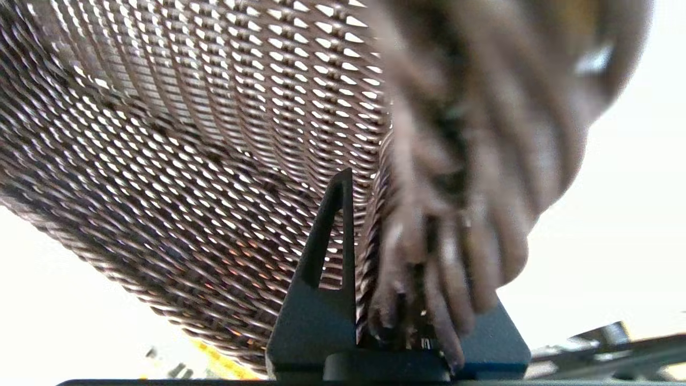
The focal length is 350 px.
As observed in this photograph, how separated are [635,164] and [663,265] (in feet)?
0.310

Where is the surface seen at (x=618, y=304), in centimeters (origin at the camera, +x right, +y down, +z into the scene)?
(24.8, 9.8, 30.9)

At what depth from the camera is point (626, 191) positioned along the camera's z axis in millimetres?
259

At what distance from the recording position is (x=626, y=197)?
0.857ft

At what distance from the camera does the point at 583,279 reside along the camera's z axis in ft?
1.029

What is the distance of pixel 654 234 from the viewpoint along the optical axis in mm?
265

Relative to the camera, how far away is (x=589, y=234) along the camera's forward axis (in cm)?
29.0

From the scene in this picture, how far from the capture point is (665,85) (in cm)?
21.7

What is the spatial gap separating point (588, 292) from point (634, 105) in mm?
177

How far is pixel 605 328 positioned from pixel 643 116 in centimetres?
21.0

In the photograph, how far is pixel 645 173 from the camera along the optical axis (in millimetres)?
248

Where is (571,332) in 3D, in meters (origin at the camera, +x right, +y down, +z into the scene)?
(0.231, 0.140, 0.349)

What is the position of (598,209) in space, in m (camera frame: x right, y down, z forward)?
(0.205, 0.012, 0.276)

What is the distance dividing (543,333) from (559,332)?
0.016m

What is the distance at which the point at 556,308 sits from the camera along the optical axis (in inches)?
13.54

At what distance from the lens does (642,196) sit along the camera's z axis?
0.256 meters
